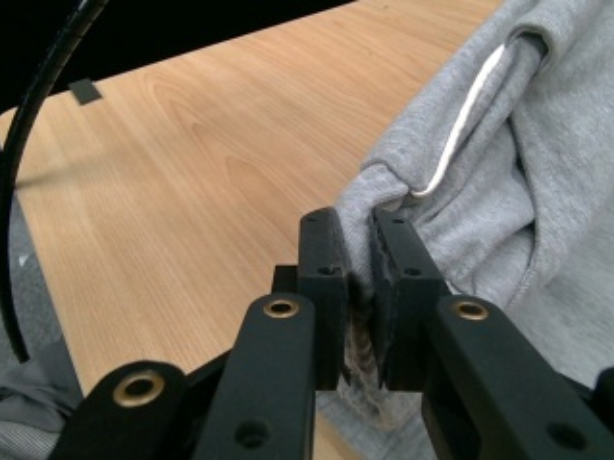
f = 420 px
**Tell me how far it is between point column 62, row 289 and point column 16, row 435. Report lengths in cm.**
8.9 cm

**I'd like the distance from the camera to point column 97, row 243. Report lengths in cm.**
26.3 cm

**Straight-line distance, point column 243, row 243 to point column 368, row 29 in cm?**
33.5 cm

